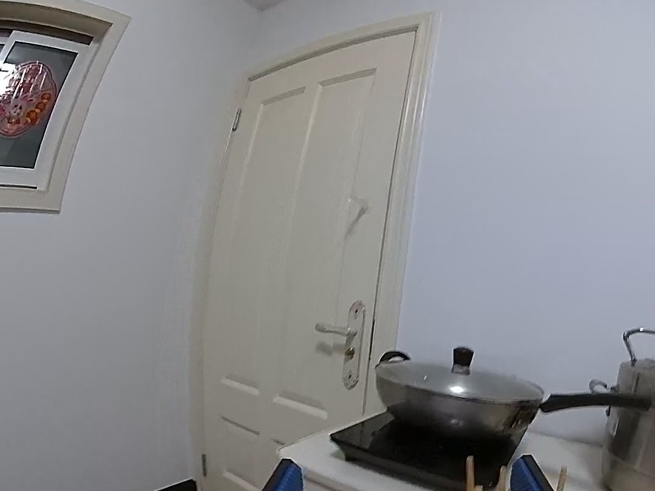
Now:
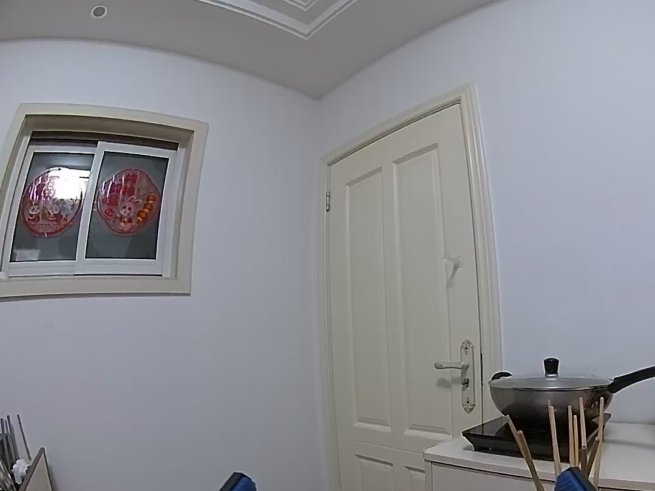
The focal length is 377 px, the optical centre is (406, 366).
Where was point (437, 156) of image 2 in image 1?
[371, 83]
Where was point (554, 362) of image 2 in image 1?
[467, 353]
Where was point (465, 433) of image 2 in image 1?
[336, 437]
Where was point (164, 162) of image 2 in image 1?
[72, 57]
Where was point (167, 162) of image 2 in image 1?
[75, 58]
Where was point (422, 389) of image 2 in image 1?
[299, 353]
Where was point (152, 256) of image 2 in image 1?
[31, 165]
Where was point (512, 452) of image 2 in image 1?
[393, 472]
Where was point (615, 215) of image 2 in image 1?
[574, 188]
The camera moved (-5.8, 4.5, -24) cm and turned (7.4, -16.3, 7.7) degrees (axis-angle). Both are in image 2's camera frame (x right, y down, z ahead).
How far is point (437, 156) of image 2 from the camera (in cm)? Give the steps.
Match in image 1: (371, 83)
Lens distortion: too large to triangulate
Estimated depth ≈ 135.1 cm
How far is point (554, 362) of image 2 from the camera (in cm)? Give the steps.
Match in image 1: (467, 353)
Lens distortion: too large to triangulate
Estimated depth ≈ 88.1 cm
